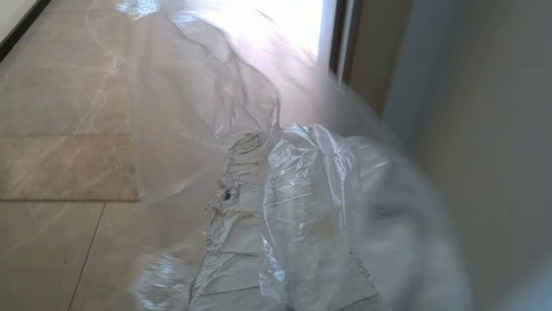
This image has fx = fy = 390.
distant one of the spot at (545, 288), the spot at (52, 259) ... The spot at (52, 259).
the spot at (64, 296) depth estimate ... 772 mm.
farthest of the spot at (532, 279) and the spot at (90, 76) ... The spot at (90, 76).
